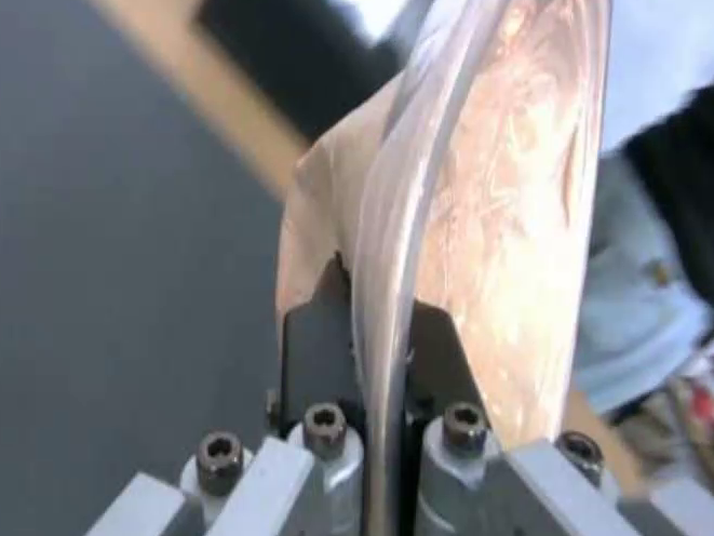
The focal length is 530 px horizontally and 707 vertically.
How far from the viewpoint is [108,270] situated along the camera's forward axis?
0.286m

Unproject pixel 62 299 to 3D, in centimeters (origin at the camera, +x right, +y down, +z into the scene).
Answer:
(-15.1, 1.2, 25.7)

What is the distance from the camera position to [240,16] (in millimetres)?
465

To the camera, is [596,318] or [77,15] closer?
[77,15]

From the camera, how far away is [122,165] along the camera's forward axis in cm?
33.1

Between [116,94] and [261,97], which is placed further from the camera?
[261,97]

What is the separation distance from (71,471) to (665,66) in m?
2.972

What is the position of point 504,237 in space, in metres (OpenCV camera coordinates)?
(0.052, -0.008, 0.193)

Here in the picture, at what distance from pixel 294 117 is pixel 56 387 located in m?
0.323

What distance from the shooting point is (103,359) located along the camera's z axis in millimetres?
259

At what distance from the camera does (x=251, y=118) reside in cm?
47.8

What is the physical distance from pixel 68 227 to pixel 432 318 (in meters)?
0.233

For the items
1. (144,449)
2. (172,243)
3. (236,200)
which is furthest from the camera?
(236,200)

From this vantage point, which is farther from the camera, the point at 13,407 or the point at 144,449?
the point at 144,449

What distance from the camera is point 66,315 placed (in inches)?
10.02

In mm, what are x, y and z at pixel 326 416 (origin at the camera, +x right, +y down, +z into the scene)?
(-6, 22, 101)

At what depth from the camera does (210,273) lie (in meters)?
0.345

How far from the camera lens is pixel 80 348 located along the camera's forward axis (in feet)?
0.829

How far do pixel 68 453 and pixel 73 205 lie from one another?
0.114 m

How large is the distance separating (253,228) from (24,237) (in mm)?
173

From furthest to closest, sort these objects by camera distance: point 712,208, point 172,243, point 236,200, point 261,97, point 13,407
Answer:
point 712,208 → point 261,97 → point 236,200 → point 172,243 → point 13,407

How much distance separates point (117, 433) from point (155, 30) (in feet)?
0.924

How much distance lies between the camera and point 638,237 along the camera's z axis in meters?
1.138
